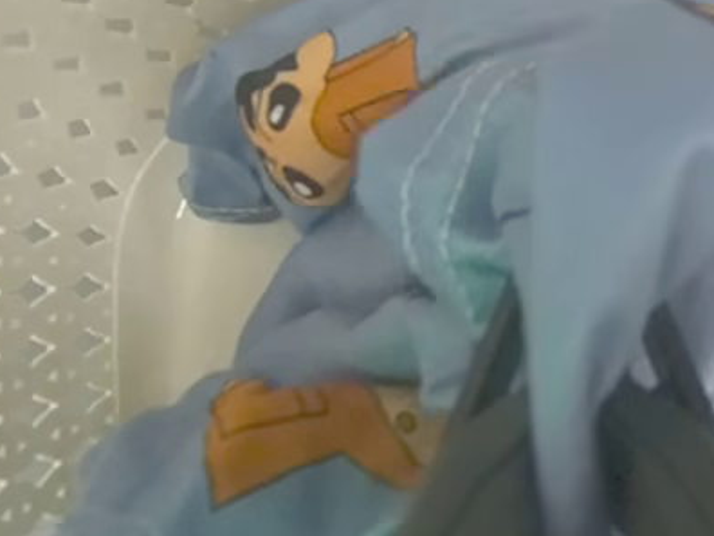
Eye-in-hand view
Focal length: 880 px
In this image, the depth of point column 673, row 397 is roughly 3.0in.
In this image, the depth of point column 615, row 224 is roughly 2.8in.
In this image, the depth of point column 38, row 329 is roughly 8.0in.
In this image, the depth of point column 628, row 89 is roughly 2.9in.
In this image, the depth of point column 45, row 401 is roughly 8.2in.
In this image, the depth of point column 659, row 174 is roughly 2.8in.
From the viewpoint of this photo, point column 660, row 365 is 3.1in away.
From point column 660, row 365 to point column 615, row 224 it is 0.7in.
